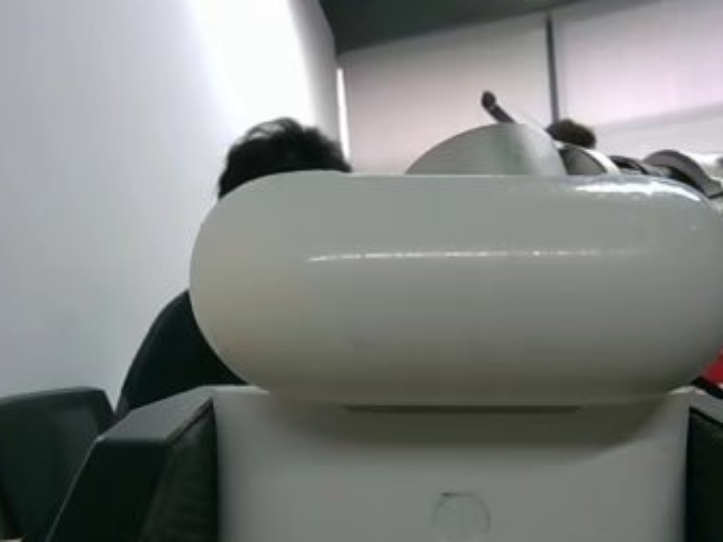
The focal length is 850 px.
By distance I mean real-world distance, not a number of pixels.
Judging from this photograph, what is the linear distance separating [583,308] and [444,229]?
0.015 metres

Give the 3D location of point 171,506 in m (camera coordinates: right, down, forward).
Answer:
(-0.017, 0.021, 0.074)

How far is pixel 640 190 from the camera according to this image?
8.1cm

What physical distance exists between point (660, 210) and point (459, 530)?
37 mm

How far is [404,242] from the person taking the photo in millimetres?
78

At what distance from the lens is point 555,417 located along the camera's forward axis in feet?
0.276

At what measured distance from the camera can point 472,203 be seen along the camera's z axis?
8.0 centimetres

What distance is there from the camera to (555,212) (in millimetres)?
79

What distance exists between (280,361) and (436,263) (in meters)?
0.017

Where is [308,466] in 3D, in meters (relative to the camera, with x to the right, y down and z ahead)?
(-0.006, 0.020, 0.086)

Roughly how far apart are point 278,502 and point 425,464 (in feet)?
0.052

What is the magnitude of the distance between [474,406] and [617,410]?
1.5cm

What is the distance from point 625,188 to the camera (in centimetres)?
8.1

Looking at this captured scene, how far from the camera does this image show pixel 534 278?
0.249 feet

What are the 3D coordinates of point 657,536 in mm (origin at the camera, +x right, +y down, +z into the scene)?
(30, 27, 82)

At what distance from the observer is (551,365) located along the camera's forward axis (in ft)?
0.253

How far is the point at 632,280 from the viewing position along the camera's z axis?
75 mm
